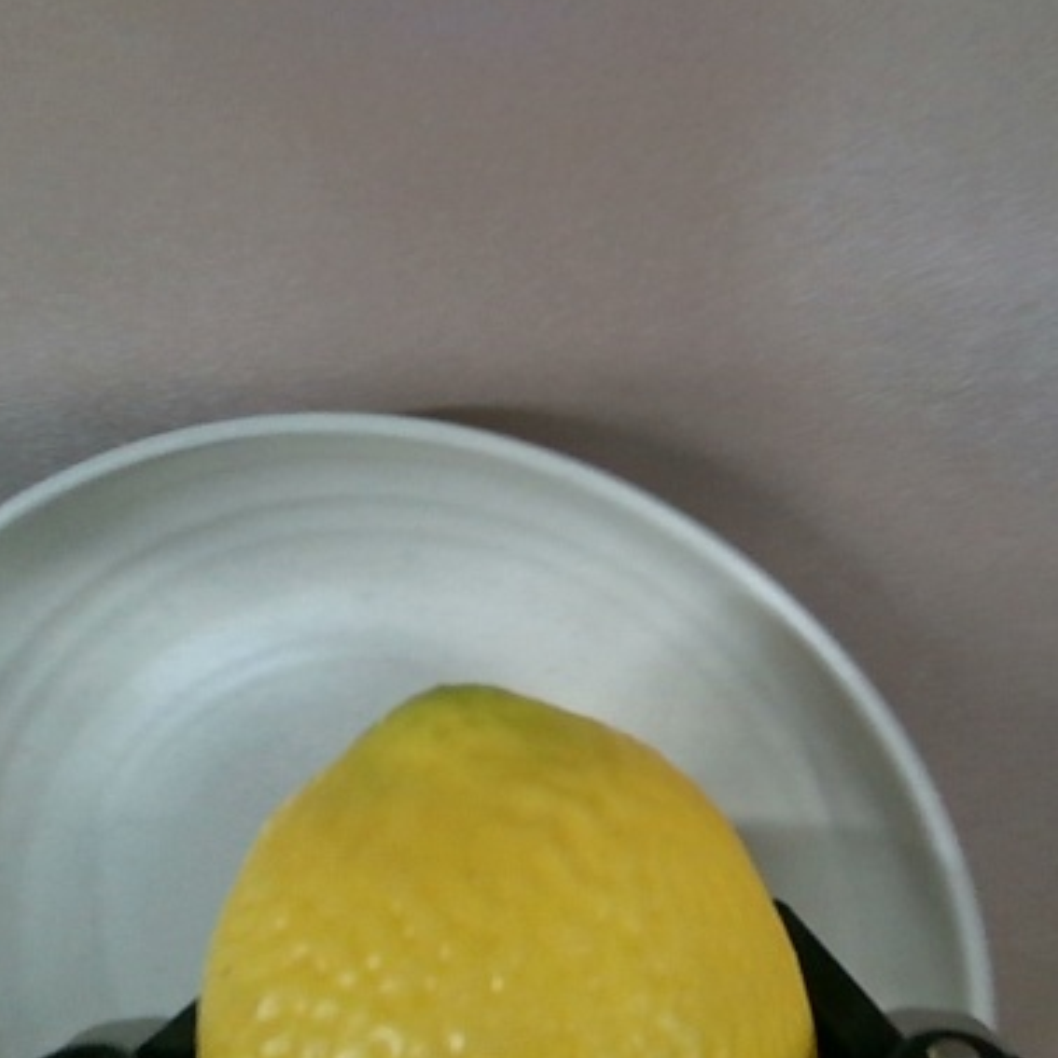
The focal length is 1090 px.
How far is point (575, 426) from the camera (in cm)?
17.3
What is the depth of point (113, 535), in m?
0.159
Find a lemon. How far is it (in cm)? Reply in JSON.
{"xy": [510, 947], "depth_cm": 10.0}
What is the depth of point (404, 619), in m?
0.168
